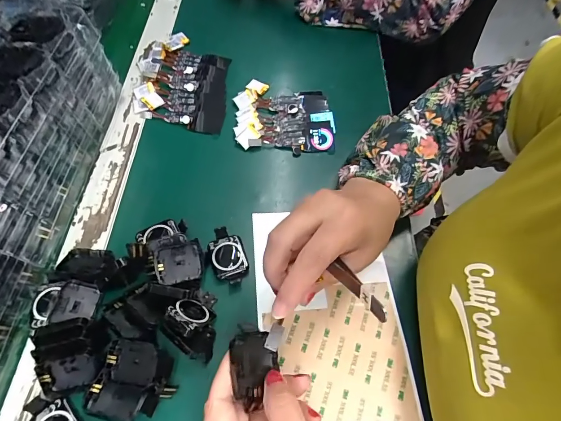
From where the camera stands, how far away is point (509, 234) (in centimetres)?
22.8

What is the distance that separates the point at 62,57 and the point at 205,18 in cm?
27.5

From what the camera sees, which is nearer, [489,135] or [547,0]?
[489,135]

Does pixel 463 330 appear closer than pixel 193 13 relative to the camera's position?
Yes

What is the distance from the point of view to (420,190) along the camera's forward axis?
11.66 inches

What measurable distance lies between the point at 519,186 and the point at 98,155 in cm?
39.7

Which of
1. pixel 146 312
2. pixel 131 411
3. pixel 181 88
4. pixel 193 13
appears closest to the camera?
pixel 131 411

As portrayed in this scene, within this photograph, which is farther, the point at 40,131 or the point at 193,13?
the point at 193,13

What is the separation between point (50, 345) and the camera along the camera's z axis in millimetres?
254

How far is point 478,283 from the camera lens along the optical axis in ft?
0.763

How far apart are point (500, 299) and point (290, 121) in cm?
27.7

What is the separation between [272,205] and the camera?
35.6 centimetres

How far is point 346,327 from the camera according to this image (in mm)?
294

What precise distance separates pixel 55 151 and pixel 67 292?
0.135 m

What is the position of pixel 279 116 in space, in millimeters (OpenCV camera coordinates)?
(-1, -114, 405)

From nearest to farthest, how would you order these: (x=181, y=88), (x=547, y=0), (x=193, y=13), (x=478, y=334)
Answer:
(x=478, y=334) → (x=181, y=88) → (x=193, y=13) → (x=547, y=0)

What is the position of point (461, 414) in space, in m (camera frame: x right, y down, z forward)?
(0.114, 0.129, 0.212)

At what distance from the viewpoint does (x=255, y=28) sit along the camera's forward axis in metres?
0.527

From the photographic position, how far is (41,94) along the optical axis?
297 mm

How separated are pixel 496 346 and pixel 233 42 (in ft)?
1.789

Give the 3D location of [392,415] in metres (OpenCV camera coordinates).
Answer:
(0.087, 0.160, 0.262)

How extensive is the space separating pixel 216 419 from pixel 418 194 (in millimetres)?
232

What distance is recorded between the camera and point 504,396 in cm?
19.4
